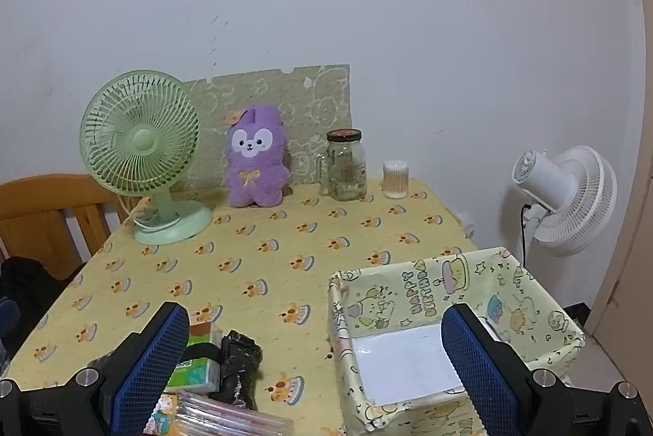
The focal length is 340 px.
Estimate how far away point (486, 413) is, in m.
0.072
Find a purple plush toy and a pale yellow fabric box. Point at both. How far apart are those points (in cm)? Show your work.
Purple plush toy: at (257, 175), depth ≈ 69.3 cm
Pale yellow fabric box: at (406, 298), depth ≈ 33.4 cm
Offset across the image ≈ 27.2 cm
Depth offset = 69.3 - 33.4 = 35.9 cm
Total distance = √(offset across the image² + depth offset²) = √(27.2² + 35.9²) = 45.0 cm
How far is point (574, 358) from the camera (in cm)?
19.4
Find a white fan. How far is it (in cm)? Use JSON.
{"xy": [573, 187], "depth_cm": 63.3}
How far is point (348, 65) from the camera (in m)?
0.710
